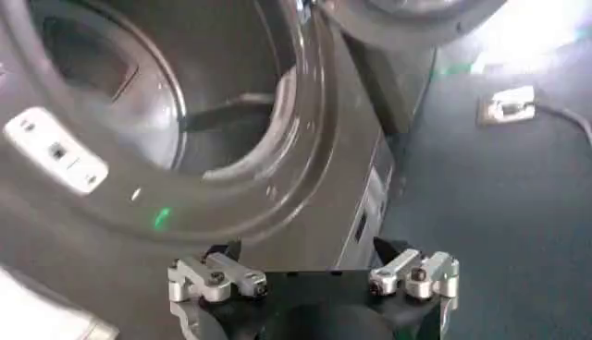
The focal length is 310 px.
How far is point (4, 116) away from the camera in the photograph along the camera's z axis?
0.828 ft

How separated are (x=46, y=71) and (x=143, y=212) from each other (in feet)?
0.533

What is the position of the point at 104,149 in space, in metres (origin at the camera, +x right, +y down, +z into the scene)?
(-0.200, -0.026, 0.317)

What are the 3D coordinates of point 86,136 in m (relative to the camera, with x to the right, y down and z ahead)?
(-0.210, -0.038, 0.302)

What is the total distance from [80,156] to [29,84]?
0.072m

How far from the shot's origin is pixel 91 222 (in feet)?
0.984

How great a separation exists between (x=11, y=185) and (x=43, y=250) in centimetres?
6.3

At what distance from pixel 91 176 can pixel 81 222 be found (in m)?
0.045

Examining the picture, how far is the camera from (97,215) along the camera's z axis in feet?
0.999

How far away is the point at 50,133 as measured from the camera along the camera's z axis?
27.8 cm

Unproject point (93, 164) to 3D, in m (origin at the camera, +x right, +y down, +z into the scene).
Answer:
(-0.204, -0.009, 0.305)

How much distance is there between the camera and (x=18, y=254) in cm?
25.9

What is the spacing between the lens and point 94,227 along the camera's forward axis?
0.302m

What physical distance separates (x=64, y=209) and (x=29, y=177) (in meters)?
0.039

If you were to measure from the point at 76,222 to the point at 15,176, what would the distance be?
0.202 ft

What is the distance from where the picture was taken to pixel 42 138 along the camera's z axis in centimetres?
27.3

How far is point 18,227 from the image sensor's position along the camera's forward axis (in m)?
0.260

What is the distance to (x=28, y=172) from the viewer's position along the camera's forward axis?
0.262 metres
